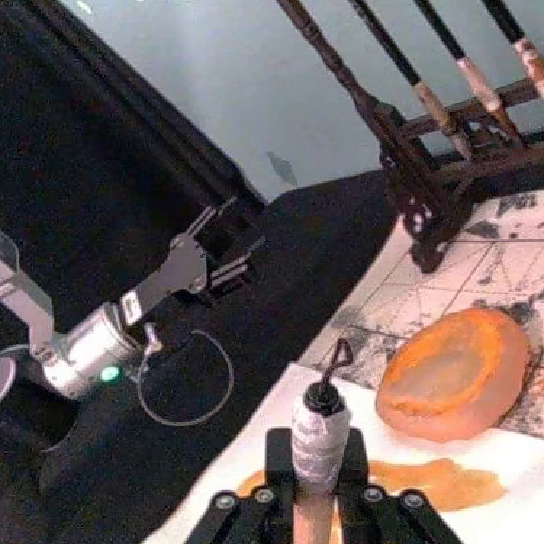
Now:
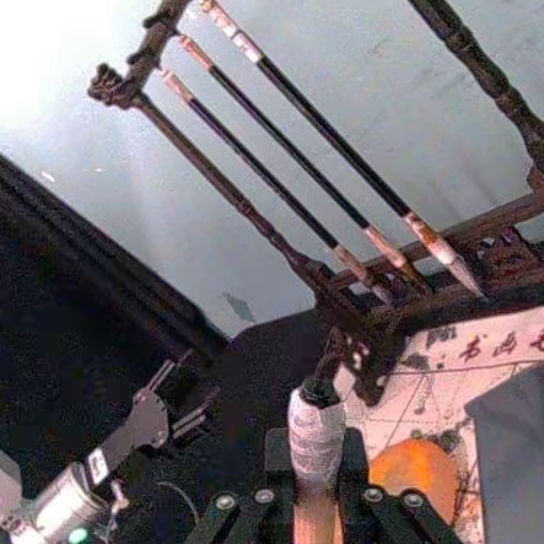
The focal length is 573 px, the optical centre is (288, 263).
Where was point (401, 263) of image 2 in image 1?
[494, 107]
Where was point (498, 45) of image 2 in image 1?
out of view
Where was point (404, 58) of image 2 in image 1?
out of view
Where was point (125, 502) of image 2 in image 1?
[158, 346]
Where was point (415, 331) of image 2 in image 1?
[485, 198]
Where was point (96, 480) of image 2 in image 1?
[129, 322]
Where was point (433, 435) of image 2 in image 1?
[500, 306]
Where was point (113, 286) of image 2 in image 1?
[149, 135]
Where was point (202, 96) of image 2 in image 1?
out of view
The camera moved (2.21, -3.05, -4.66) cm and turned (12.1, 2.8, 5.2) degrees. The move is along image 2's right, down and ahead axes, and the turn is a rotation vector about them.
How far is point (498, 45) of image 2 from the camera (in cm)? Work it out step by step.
In image 1: out of view, so can't triangulate
Depth by eye ≈ 39.2 cm
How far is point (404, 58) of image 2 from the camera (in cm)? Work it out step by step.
In image 1: out of view, so can't triangulate
Depth by eye ≈ 44.4 cm
